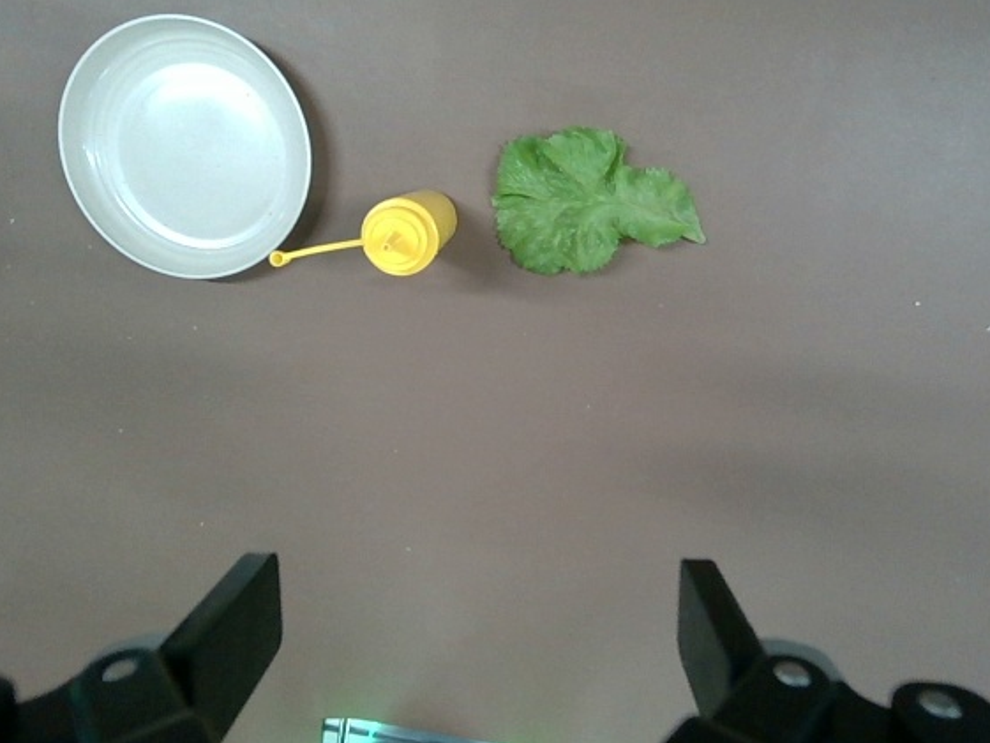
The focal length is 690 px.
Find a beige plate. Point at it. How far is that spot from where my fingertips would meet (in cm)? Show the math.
Where the fingertips would meet: pixel (485, 574), depth: about 16.4 cm
Beige plate: pixel (180, 145), depth: about 54.4 cm
Ahead = object depth - fingertip depth = 54.4 - 16.4 = 38.0 cm
Right of the fingertips: about -26.9 cm
Down from the fingertips: about -20.5 cm
Straight-line distance = sqrt(ahead^2 + right^2 + down^2) = sqrt(38.0^2 + (-26.9)^2 + (-20.5)^2) = 50.9 cm
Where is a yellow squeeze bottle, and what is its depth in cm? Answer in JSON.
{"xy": [410, 232], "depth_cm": 40.8}
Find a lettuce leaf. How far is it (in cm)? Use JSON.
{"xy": [586, 203], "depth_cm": 53.8}
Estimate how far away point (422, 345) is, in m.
0.582
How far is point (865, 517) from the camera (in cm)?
60.4
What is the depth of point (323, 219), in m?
0.560
